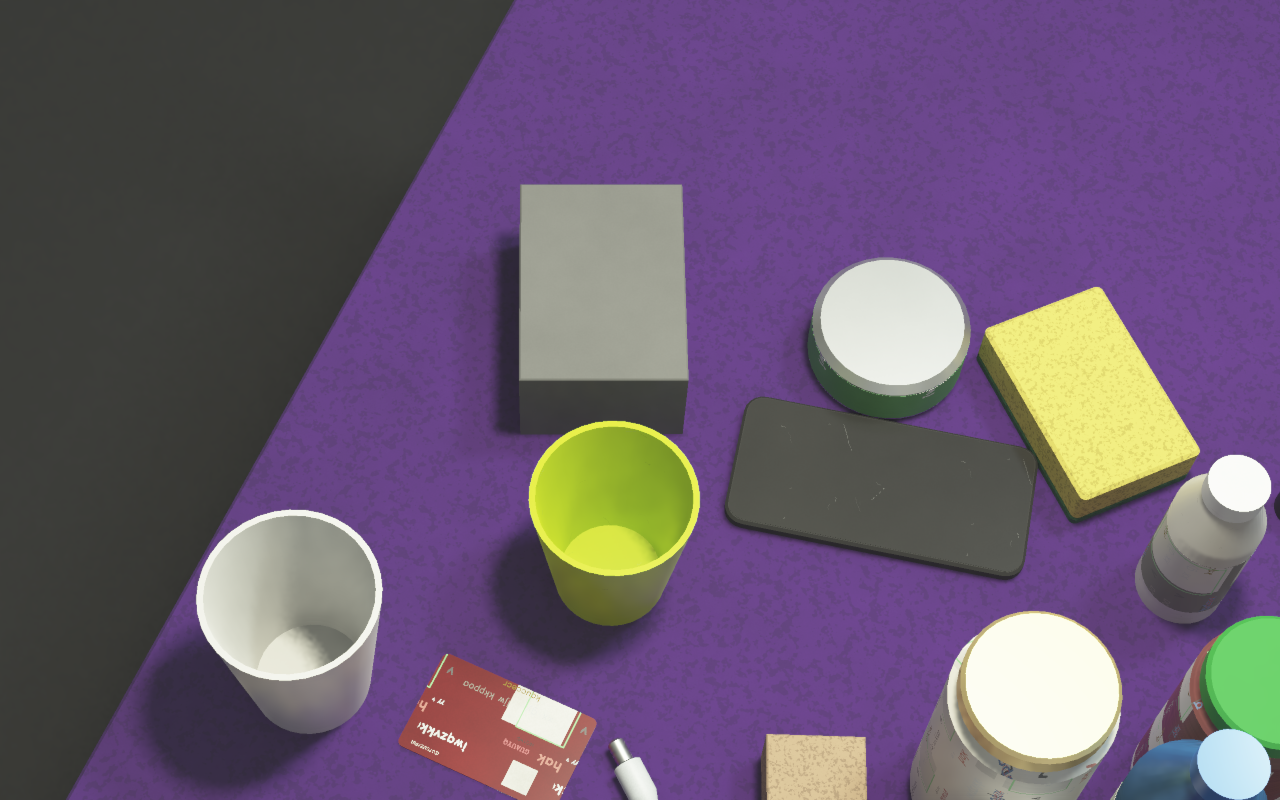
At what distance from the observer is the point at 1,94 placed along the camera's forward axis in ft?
7.82

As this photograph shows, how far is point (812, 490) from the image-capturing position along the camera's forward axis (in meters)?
1.21

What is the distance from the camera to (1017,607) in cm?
119.2

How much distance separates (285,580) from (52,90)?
1.39m

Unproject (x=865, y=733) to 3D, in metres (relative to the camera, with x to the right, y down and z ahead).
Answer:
(0.113, 0.168, 1.158)

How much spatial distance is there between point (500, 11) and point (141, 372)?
0.56 meters

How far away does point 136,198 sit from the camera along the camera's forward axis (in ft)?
7.64

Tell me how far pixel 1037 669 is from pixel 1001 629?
0.94 inches

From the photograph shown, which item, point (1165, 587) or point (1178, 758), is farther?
point (1165, 587)

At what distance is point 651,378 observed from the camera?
1177 millimetres

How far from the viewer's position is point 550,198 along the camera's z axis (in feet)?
4.02

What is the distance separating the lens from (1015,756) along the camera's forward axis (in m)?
1.00

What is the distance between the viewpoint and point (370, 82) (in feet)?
7.89

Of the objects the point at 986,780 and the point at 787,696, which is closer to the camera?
the point at 986,780

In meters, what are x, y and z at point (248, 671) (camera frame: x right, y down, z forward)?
(-0.178, 0.123, 1.047)

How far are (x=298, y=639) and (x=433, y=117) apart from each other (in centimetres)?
128.9

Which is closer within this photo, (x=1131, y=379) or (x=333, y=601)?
(x=333, y=601)
